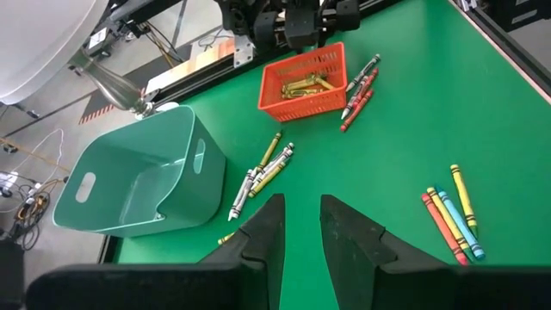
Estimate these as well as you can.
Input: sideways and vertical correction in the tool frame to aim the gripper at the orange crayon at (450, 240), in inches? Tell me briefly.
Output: Move the gripper 7.0 in right and 5.2 in down.
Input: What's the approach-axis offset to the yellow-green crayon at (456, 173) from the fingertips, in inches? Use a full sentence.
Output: In the pointing direction, the distance still to close between the jaws and the yellow-green crayon at (456, 173) is 8.3 in.
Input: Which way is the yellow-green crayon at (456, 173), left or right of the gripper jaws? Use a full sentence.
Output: Horizontally, the yellow-green crayon at (456, 173) is offset from the gripper to the right.
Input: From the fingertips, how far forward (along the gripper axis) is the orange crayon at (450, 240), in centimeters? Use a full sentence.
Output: Counting only the direction the gripper points, the orange crayon at (450, 240) is ahead of the jaw tips by 15.7 cm.
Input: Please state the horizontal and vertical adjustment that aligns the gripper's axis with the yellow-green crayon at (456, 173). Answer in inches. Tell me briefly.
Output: Move 8.0 in right and 3.0 in down.
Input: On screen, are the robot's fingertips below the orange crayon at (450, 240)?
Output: No.
